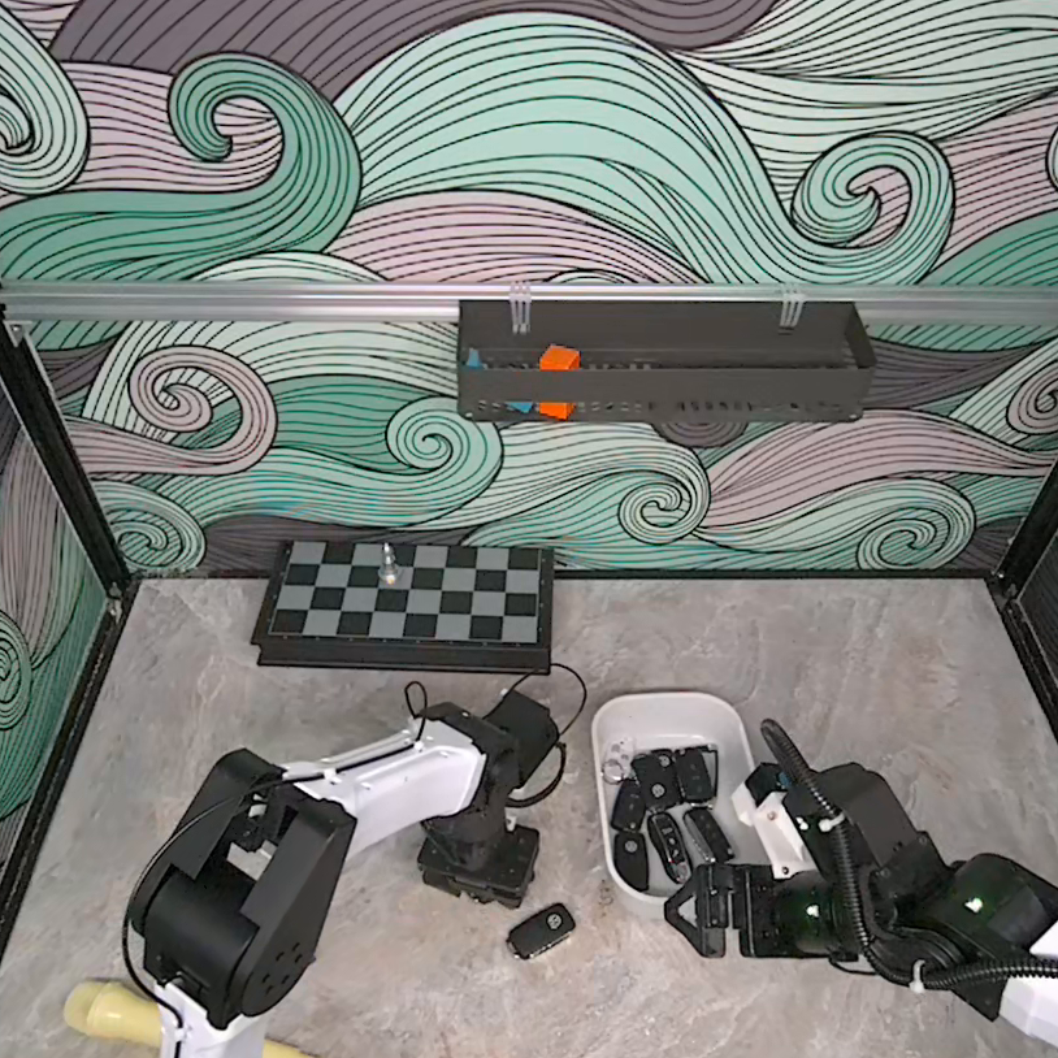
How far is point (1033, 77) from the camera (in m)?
0.83
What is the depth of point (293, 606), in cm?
114.8
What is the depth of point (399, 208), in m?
0.93
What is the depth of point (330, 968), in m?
0.91
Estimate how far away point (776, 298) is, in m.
0.95
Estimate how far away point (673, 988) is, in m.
0.89
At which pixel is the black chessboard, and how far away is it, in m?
(328, 605), 1.168 m
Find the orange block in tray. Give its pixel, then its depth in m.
(554, 358), 0.880 m
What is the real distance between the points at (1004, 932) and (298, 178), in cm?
85.5
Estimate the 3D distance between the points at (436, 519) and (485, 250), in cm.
35.6
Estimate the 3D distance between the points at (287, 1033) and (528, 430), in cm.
69.5
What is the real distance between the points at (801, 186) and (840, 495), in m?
0.40
